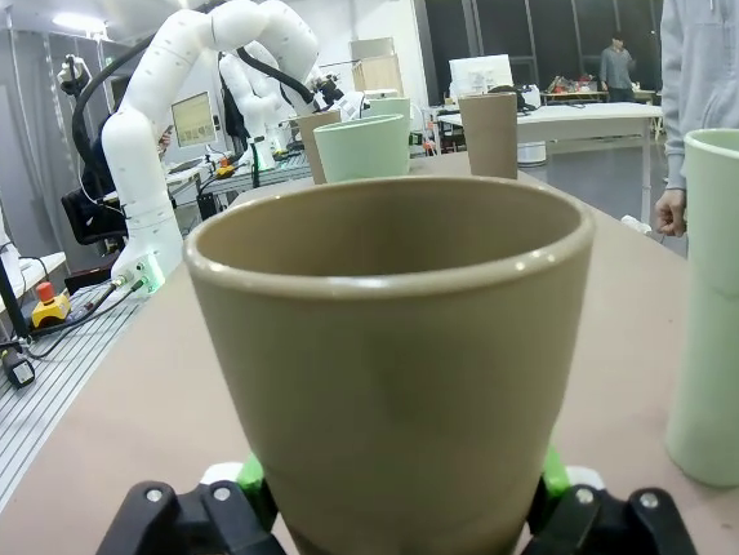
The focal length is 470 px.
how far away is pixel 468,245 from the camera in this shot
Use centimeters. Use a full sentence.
Looking through the camera, pixel 468,245 is about 11.5 cm away.
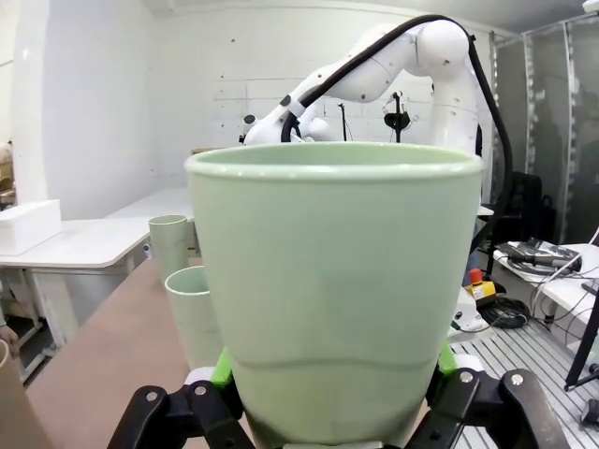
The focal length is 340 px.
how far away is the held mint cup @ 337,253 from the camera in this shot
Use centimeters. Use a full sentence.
Looking through the camera, the held mint cup @ 337,253 is about 6.2 cm away.
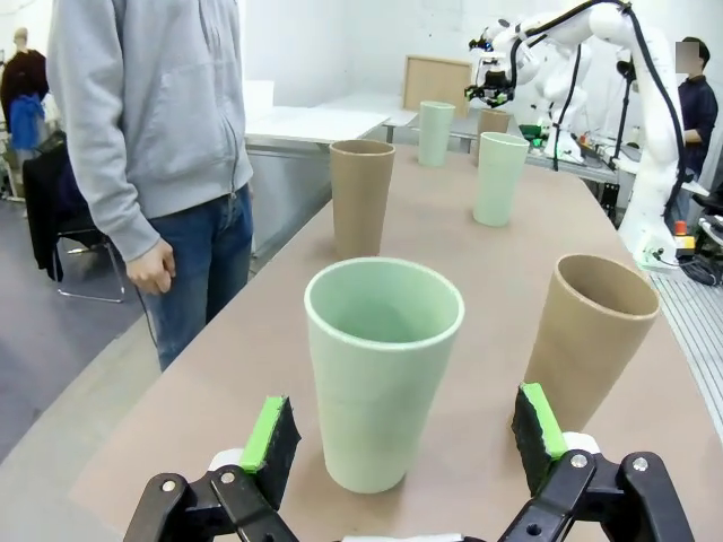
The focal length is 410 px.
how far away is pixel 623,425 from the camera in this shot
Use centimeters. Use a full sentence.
Looking through the camera, pixel 623,425 is about 33.7 cm away.
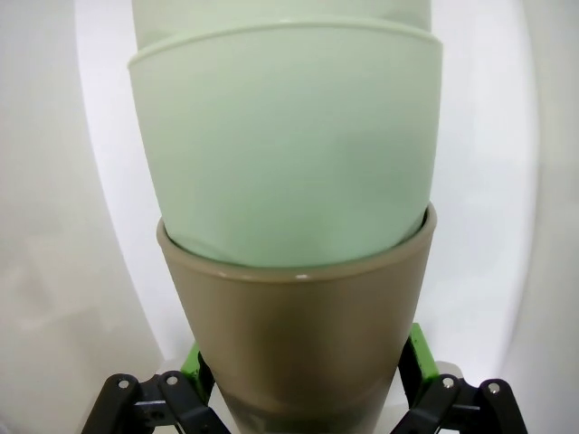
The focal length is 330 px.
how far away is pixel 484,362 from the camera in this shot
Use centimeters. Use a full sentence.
Looking through the camera, pixel 484,362 is about 20.6 cm away.
